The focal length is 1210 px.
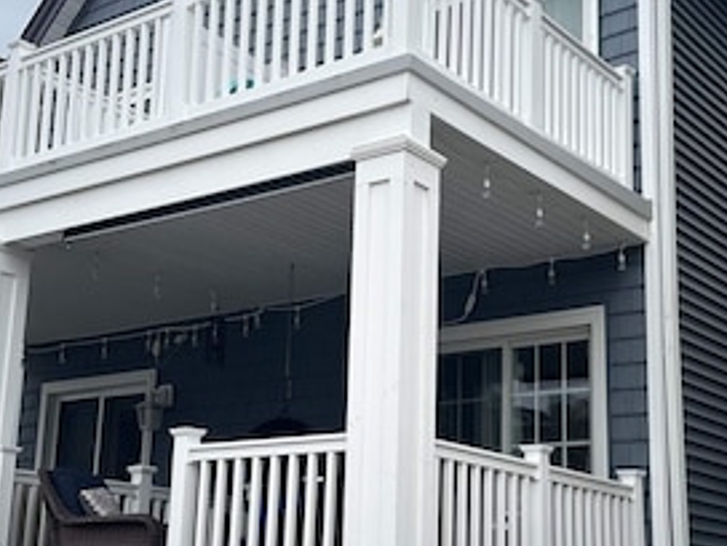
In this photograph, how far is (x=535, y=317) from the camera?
845 cm

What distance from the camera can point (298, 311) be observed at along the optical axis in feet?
32.4

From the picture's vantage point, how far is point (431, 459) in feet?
19.0

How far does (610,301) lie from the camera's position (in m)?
8.13

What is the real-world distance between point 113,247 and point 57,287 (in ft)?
4.98

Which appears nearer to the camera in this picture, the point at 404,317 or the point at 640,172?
the point at 404,317

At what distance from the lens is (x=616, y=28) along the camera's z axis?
8.72 m

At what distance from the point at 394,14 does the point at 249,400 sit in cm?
468

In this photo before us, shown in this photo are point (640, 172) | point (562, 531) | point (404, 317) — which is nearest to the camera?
point (404, 317)

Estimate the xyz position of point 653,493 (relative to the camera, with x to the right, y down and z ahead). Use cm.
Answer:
(186, 142, 769)

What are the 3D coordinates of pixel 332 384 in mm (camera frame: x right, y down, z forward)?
(-241, 877, 9509)

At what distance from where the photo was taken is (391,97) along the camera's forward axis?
612cm

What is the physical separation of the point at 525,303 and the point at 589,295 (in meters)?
0.52

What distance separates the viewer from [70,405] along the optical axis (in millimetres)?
11986

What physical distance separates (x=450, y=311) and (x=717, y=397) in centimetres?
202

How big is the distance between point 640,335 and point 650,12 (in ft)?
7.64

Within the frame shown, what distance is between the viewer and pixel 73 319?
430 inches

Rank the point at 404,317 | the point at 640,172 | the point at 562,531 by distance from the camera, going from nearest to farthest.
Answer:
1. the point at 404,317
2. the point at 562,531
3. the point at 640,172

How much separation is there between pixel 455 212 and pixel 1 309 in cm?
314

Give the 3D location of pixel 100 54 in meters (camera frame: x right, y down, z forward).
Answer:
(-1.72, -1.42, 7.99)

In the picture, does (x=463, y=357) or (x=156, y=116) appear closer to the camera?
(x=156, y=116)

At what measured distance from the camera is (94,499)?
8.61m

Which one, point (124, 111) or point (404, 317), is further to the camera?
point (124, 111)
